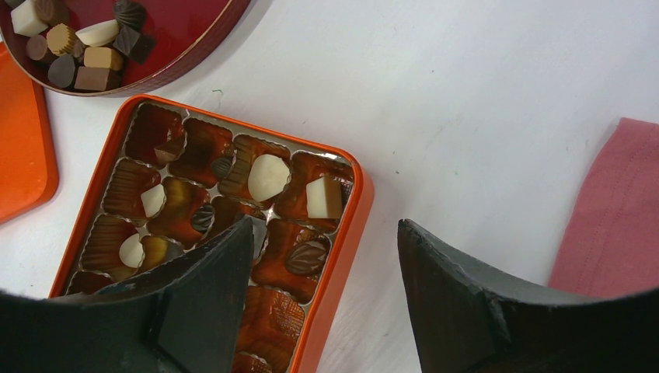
The chocolate located at [97, 79] — how far ahead of the fingertips along the approach axis? -> 180 mm
Which way is the chocolate located at [97, 79] from the gripper, left or right? -> Left
The orange lid located at [28, 165] sits on which side of the fingers, left or right? -> Left
Looking down the gripper's axis, how far ahead of the tips is the dark red plate located at [188, 25]? -> 219 mm
Report fingertip-to-orange box located at [323, 305] range. -> 68 mm
